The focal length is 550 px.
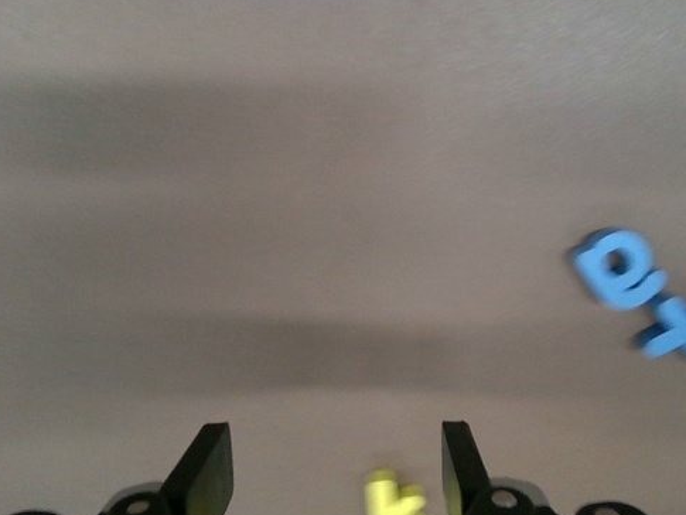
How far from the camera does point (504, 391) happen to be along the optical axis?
231 mm

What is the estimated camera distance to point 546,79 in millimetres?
192

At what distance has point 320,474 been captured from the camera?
0.801 feet

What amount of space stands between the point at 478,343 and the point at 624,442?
3.35 inches

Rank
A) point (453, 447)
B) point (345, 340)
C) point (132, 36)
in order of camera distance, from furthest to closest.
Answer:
point (345, 340), point (132, 36), point (453, 447)

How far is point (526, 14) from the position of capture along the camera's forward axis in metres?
0.185

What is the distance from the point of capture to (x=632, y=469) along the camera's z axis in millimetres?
242

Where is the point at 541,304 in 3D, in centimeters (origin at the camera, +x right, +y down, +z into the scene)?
(8.0, 1.9, 21.8)

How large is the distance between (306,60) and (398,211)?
2.52 inches

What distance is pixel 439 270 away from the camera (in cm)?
21.5

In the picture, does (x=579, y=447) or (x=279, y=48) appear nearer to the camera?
(x=279, y=48)

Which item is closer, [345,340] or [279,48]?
[279,48]

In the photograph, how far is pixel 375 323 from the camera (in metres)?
0.222

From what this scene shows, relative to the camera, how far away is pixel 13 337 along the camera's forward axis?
225mm

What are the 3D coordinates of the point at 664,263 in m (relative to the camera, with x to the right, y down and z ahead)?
(0.129, 0.003, 0.213)

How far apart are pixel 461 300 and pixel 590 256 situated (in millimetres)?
52

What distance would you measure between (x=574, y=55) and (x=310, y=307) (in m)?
0.136

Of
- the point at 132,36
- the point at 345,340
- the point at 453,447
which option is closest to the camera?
the point at 453,447

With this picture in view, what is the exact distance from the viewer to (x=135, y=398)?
233 millimetres

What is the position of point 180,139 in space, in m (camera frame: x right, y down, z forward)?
(-0.059, -0.043, 0.200)

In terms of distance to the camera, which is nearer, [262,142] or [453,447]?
[453,447]

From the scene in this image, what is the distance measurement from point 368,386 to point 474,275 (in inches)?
2.54

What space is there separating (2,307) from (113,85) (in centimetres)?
10.0
